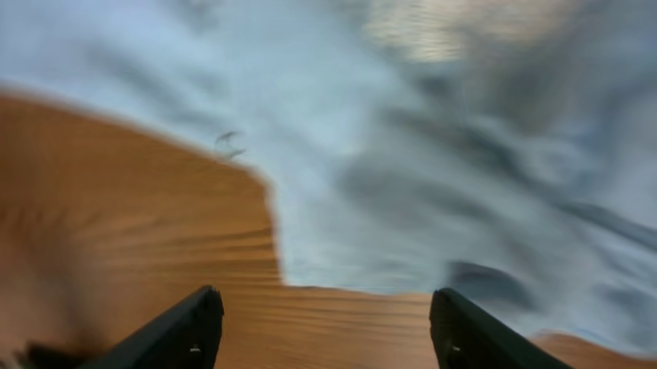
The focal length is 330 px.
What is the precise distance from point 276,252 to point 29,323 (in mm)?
411

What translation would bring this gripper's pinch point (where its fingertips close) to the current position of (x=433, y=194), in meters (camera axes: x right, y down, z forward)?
(0.058, -0.029, 0.082)

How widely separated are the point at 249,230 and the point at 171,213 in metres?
0.069

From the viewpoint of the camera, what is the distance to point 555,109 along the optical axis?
0.144m

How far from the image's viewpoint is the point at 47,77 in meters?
0.246

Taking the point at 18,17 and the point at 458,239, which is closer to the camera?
the point at 458,239

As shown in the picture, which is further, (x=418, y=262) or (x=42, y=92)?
(x=42, y=92)

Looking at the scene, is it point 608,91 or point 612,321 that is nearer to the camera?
point 608,91

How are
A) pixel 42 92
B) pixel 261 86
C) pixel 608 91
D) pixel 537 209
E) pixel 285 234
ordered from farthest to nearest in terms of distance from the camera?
1. pixel 42 92
2. pixel 285 234
3. pixel 261 86
4. pixel 537 209
5. pixel 608 91

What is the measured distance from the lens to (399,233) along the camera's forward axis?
192mm

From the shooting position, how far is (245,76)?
189 mm

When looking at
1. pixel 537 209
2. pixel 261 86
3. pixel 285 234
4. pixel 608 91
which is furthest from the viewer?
pixel 285 234

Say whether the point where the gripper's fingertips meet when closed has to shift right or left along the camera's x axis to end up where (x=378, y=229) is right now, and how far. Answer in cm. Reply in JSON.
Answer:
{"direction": "right", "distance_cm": 3.1}

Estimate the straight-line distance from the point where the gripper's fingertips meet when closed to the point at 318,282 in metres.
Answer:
0.137

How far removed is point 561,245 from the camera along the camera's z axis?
0.537 feet

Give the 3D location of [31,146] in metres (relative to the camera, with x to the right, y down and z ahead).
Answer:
(-0.254, -0.032, 0.284)

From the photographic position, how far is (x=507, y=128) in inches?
6.05

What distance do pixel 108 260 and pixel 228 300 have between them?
132 millimetres

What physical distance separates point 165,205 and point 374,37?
194mm

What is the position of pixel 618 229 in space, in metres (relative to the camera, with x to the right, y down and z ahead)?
(0.135, 0.021, 0.152)

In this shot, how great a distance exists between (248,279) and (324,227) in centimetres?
8.6

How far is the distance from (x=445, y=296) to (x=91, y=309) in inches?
15.75

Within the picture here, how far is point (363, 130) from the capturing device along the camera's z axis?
0.176m

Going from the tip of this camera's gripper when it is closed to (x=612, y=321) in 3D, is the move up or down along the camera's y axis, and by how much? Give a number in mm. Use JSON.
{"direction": "down", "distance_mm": 35}

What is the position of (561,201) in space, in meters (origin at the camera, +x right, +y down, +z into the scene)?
(0.112, 0.009, 0.157)

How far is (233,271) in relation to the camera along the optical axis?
0.254m

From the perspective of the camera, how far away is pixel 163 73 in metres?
0.207
